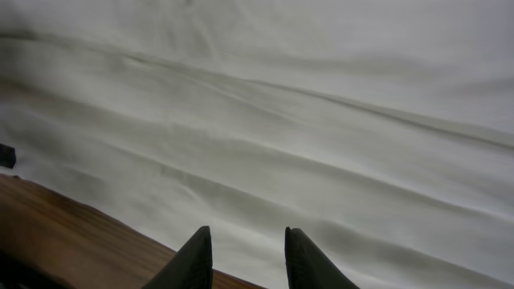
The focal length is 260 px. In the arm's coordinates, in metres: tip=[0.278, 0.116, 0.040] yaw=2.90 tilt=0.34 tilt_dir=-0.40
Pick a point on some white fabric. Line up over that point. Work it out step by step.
White fabric: at (245, 116)
Spot straight below the gripper: (287, 174)
Gap right in the picture: about -0.024 m
Gap up in the picture: about 0.030 m
Picture right, in the arm's axes = (cos(yaw), sin(yaw)) = (cos(2.90), sin(2.90)) = (-0.971, 0.239)
Picture up, in the arm's axes = (-sin(yaw), cos(yaw)) = (-0.239, -0.971)
Move = gap right * picture right + gap up * picture up = -0.024 * (-0.971, 0.239) + 0.030 * (-0.239, -0.971) = (0.016, -0.035) m
Goal = tip + move = (0.278, 0.116) + (0.016, -0.035) = (0.294, 0.081) m
Length of the move = sqrt(0.016^2 + (-0.035)^2) = 0.038 m
Lined up already (within 0.02 m)? 0.038 >= 0.02, so no
